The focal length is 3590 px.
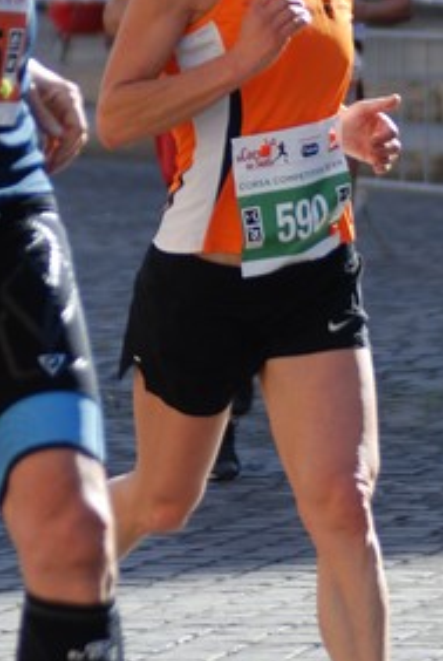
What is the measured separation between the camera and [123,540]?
6.31 m

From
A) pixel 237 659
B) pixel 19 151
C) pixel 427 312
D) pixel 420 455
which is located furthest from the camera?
pixel 427 312

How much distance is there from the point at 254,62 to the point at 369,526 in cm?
77

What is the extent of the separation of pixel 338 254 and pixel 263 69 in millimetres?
388

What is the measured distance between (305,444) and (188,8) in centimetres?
74

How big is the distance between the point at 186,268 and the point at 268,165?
9.8 inches

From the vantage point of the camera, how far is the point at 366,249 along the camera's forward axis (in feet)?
46.8

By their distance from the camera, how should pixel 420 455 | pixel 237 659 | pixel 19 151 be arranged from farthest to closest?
1. pixel 420 455
2. pixel 237 659
3. pixel 19 151

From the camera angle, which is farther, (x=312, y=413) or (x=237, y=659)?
(x=237, y=659)

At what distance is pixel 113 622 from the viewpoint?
4.93 meters

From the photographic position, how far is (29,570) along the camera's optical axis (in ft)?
16.1

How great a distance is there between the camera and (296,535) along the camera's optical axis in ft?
27.4

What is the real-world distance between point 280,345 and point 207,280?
0.17 m

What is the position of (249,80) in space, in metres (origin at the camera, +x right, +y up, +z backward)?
(0.05, 0.41, -5.82)

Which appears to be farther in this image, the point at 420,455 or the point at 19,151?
the point at 420,455

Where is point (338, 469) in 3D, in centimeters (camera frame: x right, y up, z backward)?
(19, -22, -577)

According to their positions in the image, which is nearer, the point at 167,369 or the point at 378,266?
the point at 167,369

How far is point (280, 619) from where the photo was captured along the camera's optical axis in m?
7.30

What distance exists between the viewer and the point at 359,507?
5.78 metres

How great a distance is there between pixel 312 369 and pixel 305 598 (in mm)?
1734

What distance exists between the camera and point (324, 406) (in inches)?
230

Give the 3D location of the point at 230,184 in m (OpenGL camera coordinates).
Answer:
(0.02, 0.24, -5.91)

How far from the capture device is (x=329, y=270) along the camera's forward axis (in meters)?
5.94
